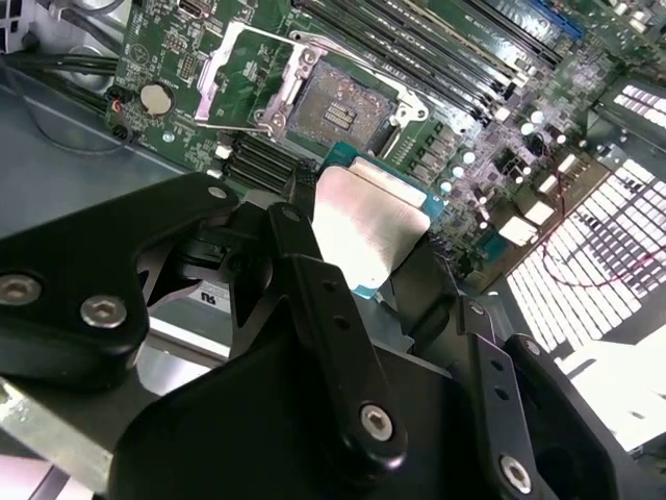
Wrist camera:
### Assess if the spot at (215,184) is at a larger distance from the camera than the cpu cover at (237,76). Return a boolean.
False

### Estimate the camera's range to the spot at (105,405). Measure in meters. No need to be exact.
Roughly 0.06 meters

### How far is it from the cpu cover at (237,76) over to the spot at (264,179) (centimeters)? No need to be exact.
Roughly 7 centimeters

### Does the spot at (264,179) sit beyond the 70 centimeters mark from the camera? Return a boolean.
False

